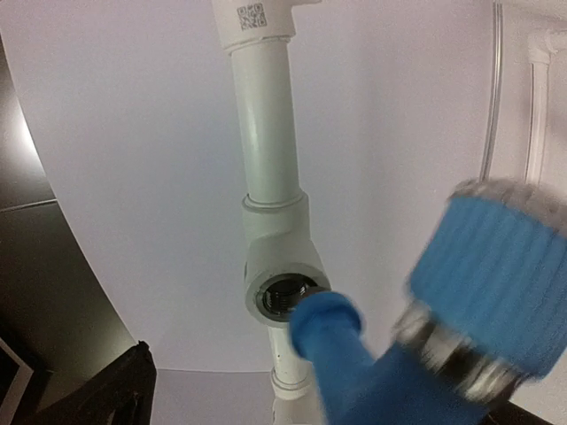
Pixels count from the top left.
(1) What is the distance between the camera and the spot at x=298, y=67? No need to be exact.
Solution: About 0.44 m
(2) For the spot at x=370, y=22 and the spot at x=384, y=311, whose distance to the camera is larger?
Solution: The spot at x=384, y=311
(3) Depth to the spot at x=179, y=277, please. No need to be exact.
Solution: About 0.69 m
(4) the spot at x=305, y=100 further than 0.22 m from cam
(Y/N)
Solution: Y
(5) Please tell me the depth of the spot at x=368, y=158 as seen from the camera. No need to be exact.
Solution: About 0.52 m
(6) From where this photo was taken, how far away is the spot at x=66, y=60? No need to be exact.
Solution: About 0.42 m
(7) Estimate, in the real 3D scene, the distance from the spot at x=384, y=311 to the spot at x=66, y=60. No need to be exact.
Solution: About 0.91 m
